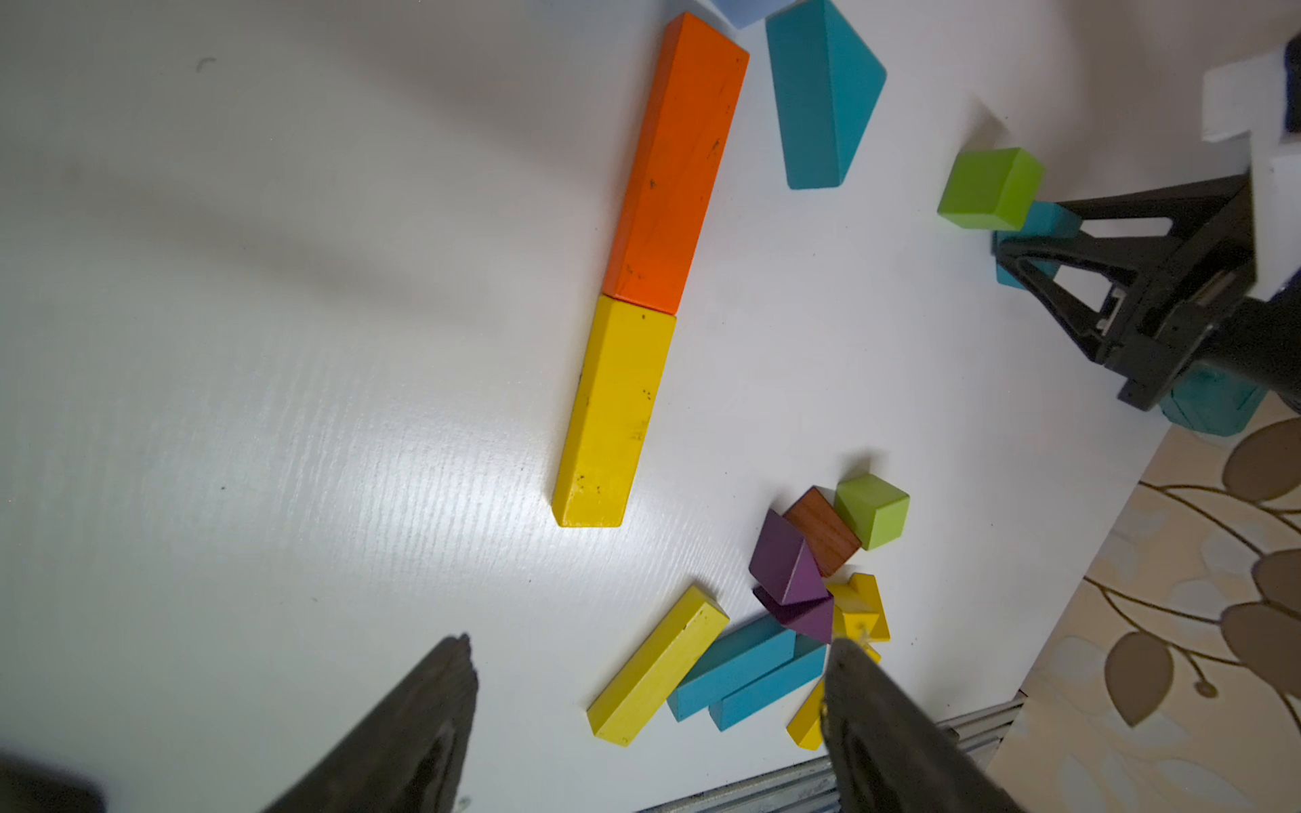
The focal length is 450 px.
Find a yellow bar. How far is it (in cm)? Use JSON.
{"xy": [661, 662], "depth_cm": 24.5}
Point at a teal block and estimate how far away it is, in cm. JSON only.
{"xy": [829, 74], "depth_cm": 16.1}
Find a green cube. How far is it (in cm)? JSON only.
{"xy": [996, 179], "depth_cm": 22.5}
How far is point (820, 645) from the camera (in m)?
0.317
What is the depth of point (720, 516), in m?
0.248
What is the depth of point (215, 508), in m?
0.145
